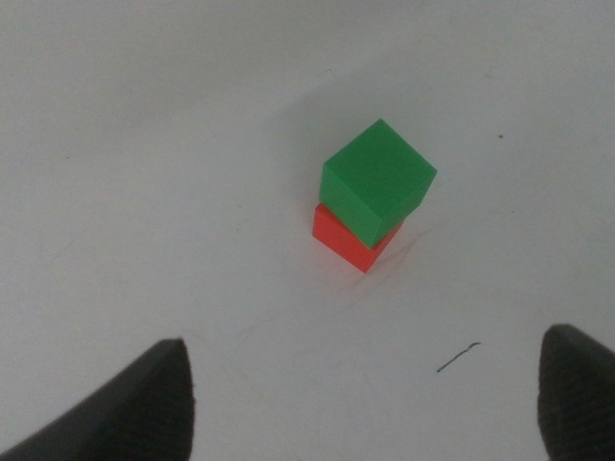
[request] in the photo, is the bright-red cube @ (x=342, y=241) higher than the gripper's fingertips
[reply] Yes.
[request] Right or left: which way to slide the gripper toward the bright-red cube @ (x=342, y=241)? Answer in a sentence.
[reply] To grasp the bright-red cube @ (x=342, y=241), the jaws have to slide left.
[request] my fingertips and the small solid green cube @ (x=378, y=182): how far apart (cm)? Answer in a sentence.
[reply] The gap between the jaw tips and the small solid green cube @ (x=378, y=182) is about 23.0cm.
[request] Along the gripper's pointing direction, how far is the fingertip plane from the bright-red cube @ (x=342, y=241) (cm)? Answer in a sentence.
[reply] The approach depth from the fingertips to the bright-red cube @ (x=342, y=241) is about 27.7cm.
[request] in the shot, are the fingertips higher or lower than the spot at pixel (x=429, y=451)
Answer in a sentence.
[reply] In the shot, the fingertips appear higher than the spot at pixel (x=429, y=451).
